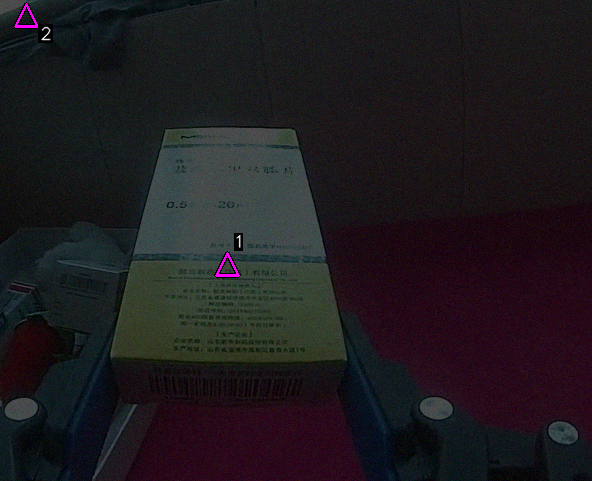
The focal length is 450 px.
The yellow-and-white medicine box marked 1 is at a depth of 0.11 m.
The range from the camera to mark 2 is 0.41 m.
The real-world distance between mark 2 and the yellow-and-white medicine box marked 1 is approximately 0.49 m.
